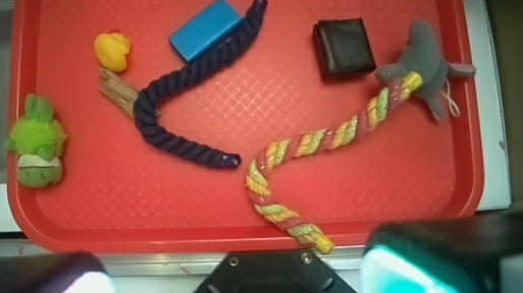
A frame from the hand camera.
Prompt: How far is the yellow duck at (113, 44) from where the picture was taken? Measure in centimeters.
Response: 30.1

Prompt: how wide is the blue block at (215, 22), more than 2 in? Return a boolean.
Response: false

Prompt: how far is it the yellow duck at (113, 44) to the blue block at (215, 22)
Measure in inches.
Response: 3.7

